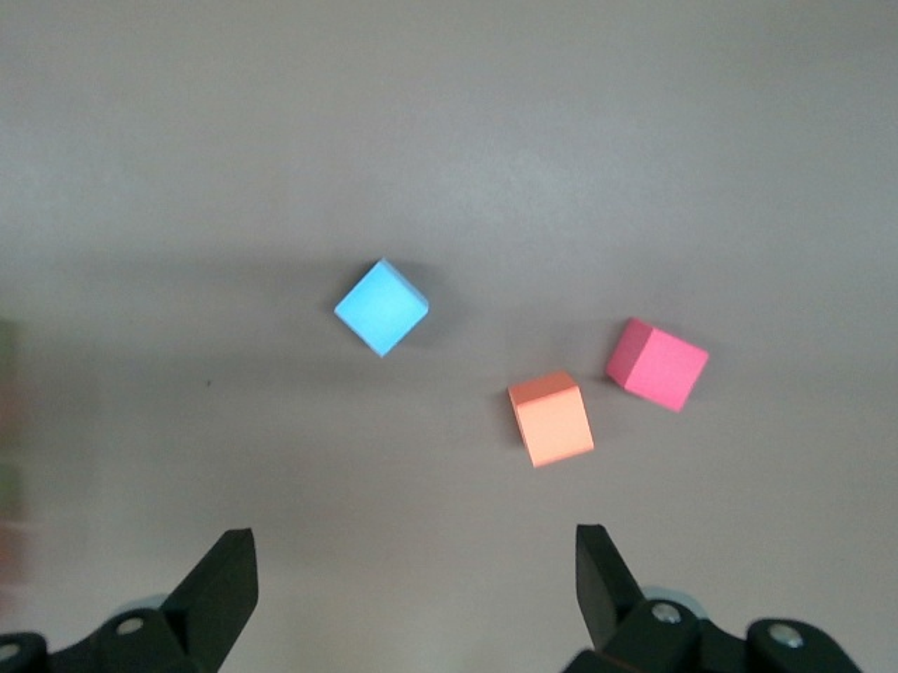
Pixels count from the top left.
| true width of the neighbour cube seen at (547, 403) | 6 cm |
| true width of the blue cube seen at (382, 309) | 6 cm |
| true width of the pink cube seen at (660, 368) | 8 cm |
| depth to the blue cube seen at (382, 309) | 48 cm |
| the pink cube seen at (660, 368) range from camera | 50 cm |
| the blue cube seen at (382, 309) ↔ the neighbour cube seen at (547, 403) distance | 17 cm |
